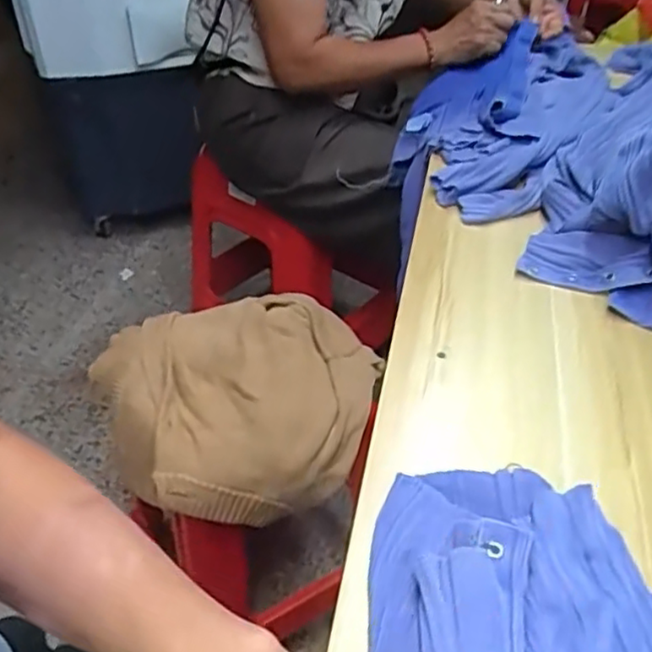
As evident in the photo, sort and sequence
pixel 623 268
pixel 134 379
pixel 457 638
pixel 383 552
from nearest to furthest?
pixel 457 638 < pixel 383 552 < pixel 623 268 < pixel 134 379

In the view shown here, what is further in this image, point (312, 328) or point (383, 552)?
point (312, 328)

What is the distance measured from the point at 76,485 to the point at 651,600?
0.34 meters

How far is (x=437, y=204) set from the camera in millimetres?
771

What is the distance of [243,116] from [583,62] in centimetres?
55.4

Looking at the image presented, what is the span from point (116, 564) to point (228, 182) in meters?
0.96

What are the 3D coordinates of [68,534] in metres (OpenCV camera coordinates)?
(-0.139, 0.112, 0.365)

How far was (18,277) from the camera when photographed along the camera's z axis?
181.1 centimetres

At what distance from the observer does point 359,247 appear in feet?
3.63

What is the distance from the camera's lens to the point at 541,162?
0.77m

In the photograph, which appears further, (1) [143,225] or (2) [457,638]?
(1) [143,225]

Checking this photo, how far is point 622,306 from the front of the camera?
61.8cm

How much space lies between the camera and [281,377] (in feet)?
2.77

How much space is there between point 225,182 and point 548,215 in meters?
0.67

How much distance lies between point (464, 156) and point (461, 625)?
582 millimetres

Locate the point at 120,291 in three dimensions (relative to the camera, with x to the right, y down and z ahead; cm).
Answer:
(-53.9, -9.0, 177.2)

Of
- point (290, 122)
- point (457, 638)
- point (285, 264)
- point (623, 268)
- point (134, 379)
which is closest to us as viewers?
point (457, 638)

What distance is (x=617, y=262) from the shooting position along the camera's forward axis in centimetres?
64.5

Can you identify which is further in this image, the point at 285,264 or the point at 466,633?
the point at 285,264

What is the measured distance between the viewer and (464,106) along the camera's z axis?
0.85m

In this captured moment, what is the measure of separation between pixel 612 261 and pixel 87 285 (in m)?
1.47

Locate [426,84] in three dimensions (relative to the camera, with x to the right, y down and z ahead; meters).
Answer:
(0.157, -0.375, 1.052)

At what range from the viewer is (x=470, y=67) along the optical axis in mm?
969
